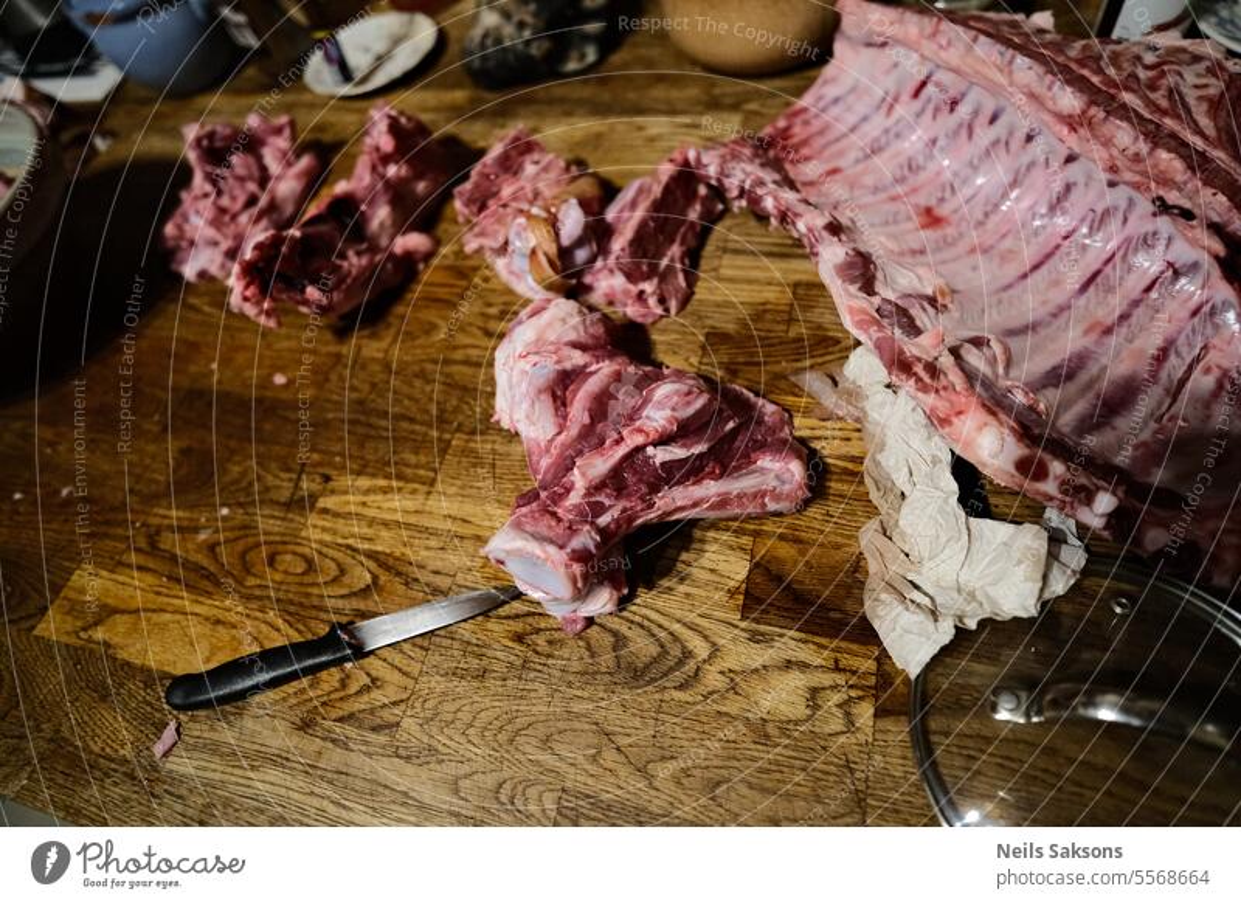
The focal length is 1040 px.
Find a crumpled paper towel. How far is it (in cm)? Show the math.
Position in the image: (940, 534)
Opposite edges: (844, 366), (996, 618)
Span in the image = √((996 − 844)² + (618 − 366)²) = 294 px
Actual span ≈ 16.3 cm
Distance from the camera = focal length × actual span / span in the image = 1040 × 16.3 / 294 = 57.7 cm
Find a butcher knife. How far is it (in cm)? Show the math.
Position in the image: (326, 649)
Opposite edges: (165, 698), (518, 590)
Span in the image = √((518 − 165)² + (698 − 590)²) = 369 px
Actual span ≈ 21.9 cm
Distance from the camera = focal length × actual span / span in the image = 1040 × 21.9 / 369 = 61.7 cm
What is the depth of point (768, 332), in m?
0.704
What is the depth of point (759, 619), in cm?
60.1
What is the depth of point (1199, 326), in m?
0.603
